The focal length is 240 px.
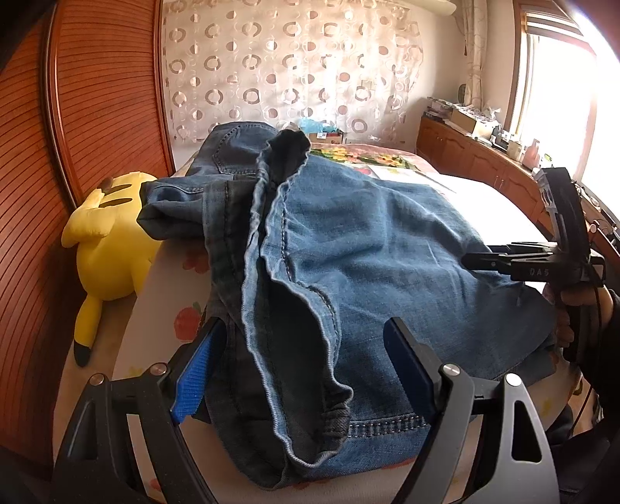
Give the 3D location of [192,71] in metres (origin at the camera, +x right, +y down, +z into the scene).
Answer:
(-0.933, -1.556, 1.358)

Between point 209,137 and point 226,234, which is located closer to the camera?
point 226,234

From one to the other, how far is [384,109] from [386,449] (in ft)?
7.67

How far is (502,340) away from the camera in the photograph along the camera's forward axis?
136 millimetres

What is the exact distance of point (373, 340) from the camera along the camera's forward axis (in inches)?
5.33

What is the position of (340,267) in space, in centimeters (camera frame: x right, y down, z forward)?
(2.5, 0.6, 16.5)

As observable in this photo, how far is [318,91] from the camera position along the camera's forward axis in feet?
5.52

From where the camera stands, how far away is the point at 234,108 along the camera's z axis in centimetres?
167.8

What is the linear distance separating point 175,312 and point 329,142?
1894mm

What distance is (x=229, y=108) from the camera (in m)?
1.67

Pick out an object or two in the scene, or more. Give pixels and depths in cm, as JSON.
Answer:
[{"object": "jeans", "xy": [348, 248], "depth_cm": 16.8}, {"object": "bed", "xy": [484, 193], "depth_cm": 43.8}, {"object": "yellow plush toy", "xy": [104, 248], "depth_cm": 33.3}]

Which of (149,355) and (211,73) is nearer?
(149,355)

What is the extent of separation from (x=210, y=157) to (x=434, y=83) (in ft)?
7.99

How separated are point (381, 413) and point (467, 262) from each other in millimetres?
156

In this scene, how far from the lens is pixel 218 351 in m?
0.10

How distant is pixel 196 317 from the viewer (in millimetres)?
184

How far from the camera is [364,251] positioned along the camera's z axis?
17.4 cm

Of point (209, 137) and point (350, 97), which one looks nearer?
point (209, 137)
